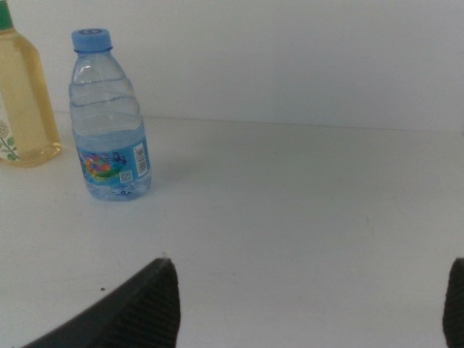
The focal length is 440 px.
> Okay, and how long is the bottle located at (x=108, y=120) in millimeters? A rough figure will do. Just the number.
162
